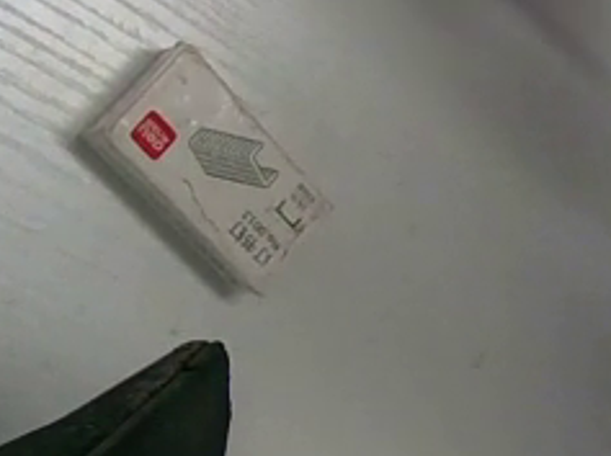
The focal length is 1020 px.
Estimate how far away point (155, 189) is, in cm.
22.7
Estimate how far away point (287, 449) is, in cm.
27.3
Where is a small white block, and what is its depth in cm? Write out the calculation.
Position in the image: (204, 166)
Opposite edges: (130, 85), (291, 245)
Size in the image = √((291 - 130)² + (245 - 85)²) = 227 px
Physical size ≈ 5.3 cm
Distance = focal length · physical size / size in the image = 1020 · 5.3 / 227 = 23.8 cm
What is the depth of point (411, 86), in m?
0.28
